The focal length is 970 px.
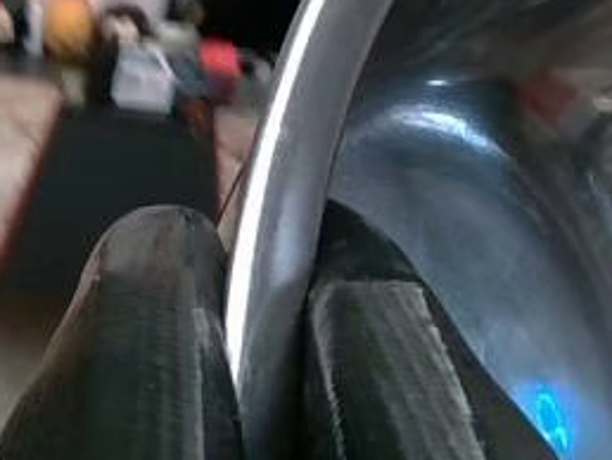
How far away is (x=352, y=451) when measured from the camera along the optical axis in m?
0.065

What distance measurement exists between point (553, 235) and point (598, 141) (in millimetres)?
19

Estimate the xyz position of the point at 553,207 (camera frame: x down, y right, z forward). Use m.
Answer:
(-0.004, 0.043, 0.179)

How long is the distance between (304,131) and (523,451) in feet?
0.098

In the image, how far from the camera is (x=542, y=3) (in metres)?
0.152

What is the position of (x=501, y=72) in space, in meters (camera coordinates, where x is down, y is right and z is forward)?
(-0.026, 0.032, 0.162)

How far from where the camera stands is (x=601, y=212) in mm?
185

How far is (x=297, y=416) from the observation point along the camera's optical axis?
74mm

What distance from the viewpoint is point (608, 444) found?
0.609 ft

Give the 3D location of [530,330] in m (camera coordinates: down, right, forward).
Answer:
(0.017, 0.038, 0.176)

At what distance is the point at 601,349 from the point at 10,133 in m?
0.701

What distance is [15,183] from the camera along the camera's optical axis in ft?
2.296

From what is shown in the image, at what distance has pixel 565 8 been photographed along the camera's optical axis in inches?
6.12

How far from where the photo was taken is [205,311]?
0.071m

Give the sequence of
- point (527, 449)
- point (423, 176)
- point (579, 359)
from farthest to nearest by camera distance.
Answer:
point (579, 359), point (423, 176), point (527, 449)

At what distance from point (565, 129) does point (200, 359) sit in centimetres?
12.3

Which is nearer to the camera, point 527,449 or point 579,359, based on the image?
point 527,449

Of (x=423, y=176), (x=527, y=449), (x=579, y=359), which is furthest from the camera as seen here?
(x=579, y=359)

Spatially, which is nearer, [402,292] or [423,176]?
[402,292]

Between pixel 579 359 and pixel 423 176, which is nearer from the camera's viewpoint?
pixel 423 176

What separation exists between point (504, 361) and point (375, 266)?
0.098 meters

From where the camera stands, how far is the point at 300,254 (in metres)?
0.078

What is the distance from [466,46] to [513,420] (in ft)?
0.305
